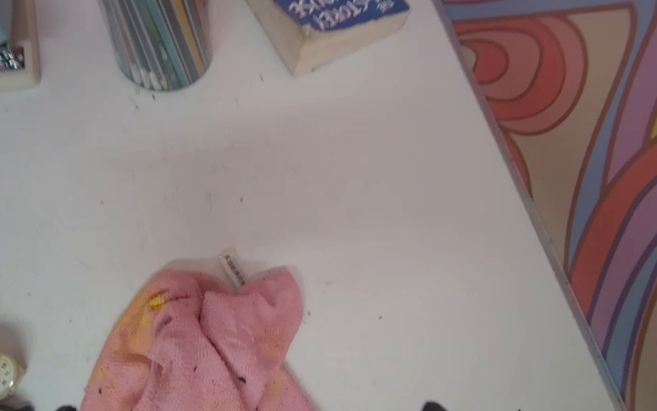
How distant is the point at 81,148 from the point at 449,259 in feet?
1.005

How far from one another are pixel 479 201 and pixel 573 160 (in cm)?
9.8

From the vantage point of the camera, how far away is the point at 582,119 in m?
0.360

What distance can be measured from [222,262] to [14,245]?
0.149 meters

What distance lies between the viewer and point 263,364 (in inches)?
8.54

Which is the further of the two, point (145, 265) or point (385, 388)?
point (385, 388)

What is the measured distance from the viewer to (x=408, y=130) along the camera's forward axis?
340 millimetres

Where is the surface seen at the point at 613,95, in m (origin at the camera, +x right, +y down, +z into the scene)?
(0.217, -0.079, 0.338)

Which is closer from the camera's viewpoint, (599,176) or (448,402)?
(448,402)

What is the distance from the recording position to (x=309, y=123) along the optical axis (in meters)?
0.311

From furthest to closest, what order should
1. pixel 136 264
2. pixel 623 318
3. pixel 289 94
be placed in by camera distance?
pixel 623 318 → pixel 289 94 → pixel 136 264

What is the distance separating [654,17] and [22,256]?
474 mm

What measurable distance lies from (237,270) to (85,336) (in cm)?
11.2

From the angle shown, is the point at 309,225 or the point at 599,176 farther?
the point at 599,176

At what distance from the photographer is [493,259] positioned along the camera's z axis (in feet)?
1.058

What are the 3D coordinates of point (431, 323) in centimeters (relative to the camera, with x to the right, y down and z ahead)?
(7.5, 8.5, 28.7)

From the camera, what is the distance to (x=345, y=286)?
0.274 metres

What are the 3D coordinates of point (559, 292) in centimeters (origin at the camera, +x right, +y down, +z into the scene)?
(18.1, 6.8, 33.0)

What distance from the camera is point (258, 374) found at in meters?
0.212

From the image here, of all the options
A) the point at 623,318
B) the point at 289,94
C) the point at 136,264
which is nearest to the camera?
the point at 136,264

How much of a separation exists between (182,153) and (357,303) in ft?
0.576

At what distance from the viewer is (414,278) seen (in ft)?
0.966

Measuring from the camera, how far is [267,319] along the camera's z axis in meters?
0.230
